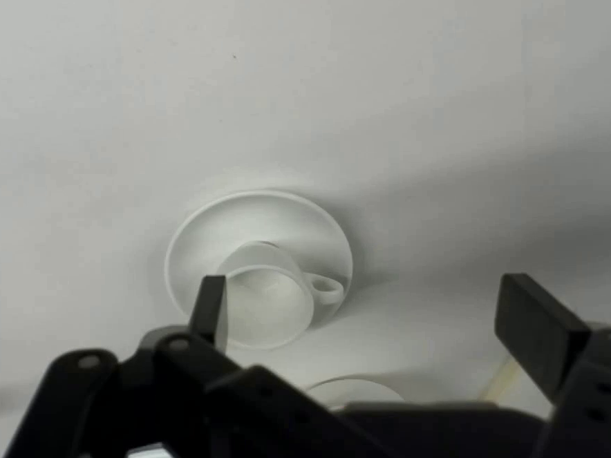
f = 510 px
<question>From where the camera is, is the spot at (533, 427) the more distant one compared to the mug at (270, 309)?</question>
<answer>no</answer>
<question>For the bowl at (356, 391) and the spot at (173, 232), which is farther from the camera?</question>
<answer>the bowl at (356, 391)</answer>
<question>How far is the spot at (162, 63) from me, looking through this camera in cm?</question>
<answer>26.7 cm</answer>
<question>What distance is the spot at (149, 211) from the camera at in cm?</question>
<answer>31.0 cm</answer>
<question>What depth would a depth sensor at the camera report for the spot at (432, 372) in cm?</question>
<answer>40.6 cm</answer>
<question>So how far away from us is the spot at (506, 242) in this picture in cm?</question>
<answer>34.9 cm</answer>
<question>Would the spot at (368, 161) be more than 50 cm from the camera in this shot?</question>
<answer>no</answer>
